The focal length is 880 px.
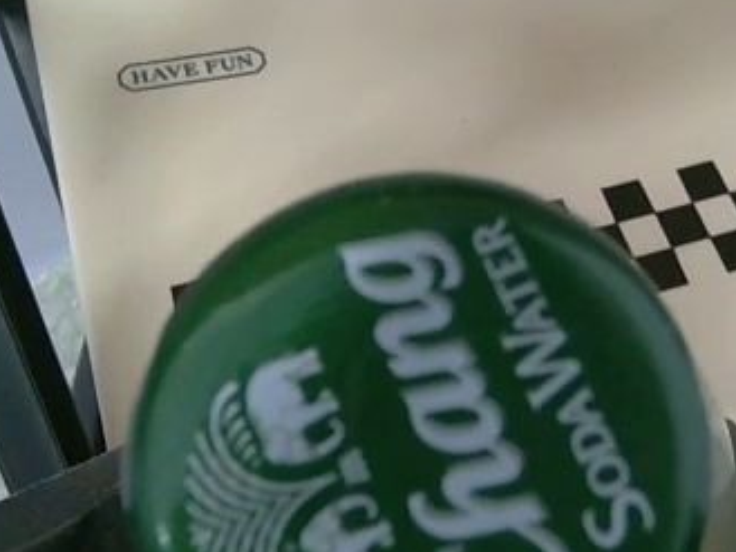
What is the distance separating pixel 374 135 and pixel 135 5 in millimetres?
85

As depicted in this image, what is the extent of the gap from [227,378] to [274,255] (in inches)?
0.58

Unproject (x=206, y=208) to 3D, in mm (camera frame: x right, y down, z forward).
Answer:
(-43, -18, 247)

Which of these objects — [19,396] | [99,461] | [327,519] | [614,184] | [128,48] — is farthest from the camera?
[128,48]

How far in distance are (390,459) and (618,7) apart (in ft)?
0.774

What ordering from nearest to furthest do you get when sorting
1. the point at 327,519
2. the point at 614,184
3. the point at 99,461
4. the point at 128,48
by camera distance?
the point at 327,519 → the point at 99,461 → the point at 614,184 → the point at 128,48

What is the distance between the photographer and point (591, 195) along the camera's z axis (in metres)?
0.247

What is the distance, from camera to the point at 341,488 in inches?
3.21

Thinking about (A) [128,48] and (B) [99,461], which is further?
(A) [128,48]

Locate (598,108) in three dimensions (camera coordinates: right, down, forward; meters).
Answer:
(0.070, -0.051, 0.261)

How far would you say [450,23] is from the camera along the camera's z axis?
276 millimetres

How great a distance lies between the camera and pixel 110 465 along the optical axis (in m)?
0.108

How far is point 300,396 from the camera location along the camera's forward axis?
86mm

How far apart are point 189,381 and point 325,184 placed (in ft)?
0.533

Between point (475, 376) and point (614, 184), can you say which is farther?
point (614, 184)

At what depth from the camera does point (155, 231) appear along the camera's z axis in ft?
0.798

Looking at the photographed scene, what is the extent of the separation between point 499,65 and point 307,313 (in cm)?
19.7

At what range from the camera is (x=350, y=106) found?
0.262m

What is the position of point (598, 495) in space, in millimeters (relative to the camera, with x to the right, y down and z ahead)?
(22, 21, 80)

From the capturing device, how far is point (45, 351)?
18.7cm

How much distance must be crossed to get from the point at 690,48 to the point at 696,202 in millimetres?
58

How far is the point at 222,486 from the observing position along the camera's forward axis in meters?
0.084
